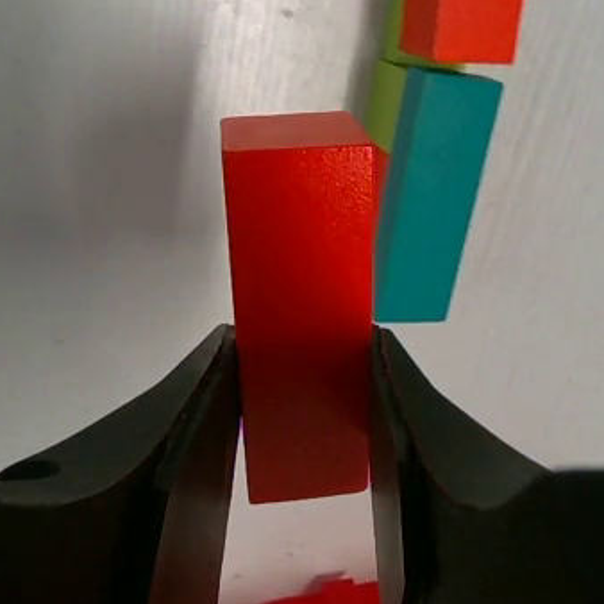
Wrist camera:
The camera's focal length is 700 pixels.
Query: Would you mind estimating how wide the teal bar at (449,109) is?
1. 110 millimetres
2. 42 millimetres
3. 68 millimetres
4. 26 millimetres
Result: 4.
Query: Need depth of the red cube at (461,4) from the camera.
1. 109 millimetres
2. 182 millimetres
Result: 2.
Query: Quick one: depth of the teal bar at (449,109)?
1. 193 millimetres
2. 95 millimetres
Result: 1.
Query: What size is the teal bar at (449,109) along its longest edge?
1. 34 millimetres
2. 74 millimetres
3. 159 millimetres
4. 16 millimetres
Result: 2.
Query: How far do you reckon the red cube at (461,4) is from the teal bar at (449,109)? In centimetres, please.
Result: 2.7 centimetres
